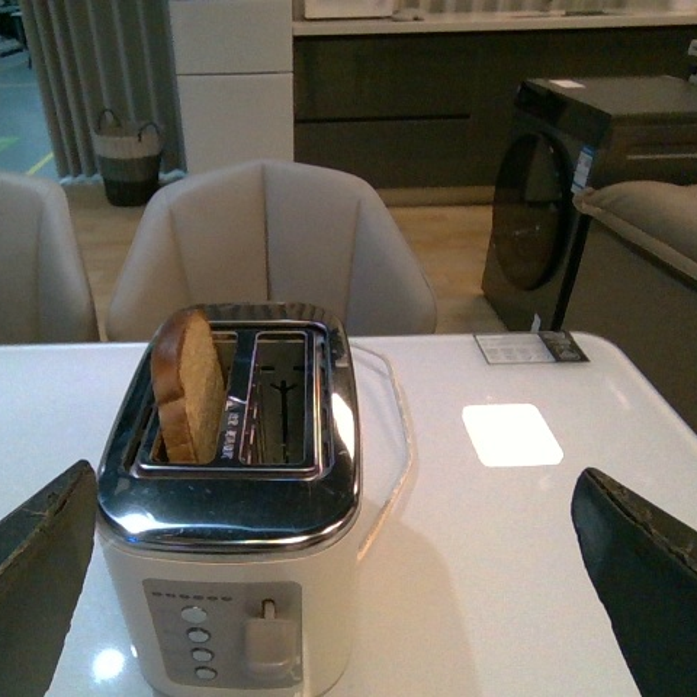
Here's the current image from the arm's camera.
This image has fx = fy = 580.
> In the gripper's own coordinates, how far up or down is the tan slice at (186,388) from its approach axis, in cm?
down 12.4 cm
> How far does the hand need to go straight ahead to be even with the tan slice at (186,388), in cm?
22.0 cm
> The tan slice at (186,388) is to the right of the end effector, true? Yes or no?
no
